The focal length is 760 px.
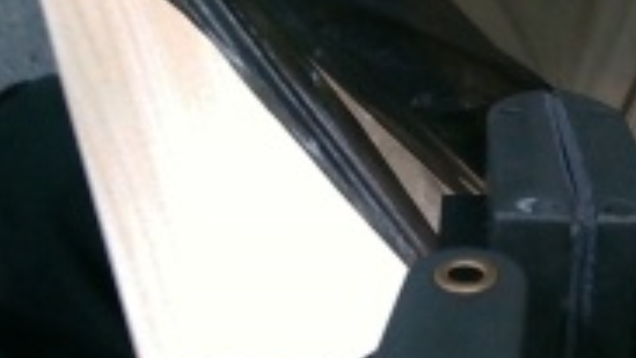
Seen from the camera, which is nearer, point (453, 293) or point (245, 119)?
point (453, 293)

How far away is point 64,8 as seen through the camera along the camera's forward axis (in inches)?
11.26

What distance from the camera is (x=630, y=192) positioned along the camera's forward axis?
79mm

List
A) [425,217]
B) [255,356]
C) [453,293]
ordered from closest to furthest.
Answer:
1. [453,293]
2. [425,217]
3. [255,356]

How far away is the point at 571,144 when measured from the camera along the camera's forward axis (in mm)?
91

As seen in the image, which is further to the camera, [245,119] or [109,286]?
[109,286]

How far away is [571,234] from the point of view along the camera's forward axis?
77mm

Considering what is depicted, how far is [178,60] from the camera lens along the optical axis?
25.8 cm

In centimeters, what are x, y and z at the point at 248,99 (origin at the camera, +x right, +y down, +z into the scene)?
(-2.0, -2.5, 24.0)

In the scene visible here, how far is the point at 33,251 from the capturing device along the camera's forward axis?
357mm

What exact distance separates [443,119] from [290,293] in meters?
0.10

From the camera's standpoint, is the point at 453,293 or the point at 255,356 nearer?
the point at 453,293

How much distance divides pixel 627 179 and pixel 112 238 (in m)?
0.18

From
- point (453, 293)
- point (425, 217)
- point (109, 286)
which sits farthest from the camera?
point (109, 286)

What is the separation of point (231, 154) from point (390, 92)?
119 mm

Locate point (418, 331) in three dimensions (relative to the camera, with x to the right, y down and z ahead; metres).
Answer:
(0.009, 0.013, 0.066)

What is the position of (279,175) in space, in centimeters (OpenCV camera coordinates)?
(-1.0, -0.1, 22.7)

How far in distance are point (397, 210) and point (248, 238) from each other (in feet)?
0.32

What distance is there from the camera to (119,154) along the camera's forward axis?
25.0 cm

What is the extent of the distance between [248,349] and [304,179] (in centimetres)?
4.8

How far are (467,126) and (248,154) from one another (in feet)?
0.39

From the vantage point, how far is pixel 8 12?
53.27 inches

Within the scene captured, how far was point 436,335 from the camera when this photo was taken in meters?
0.07
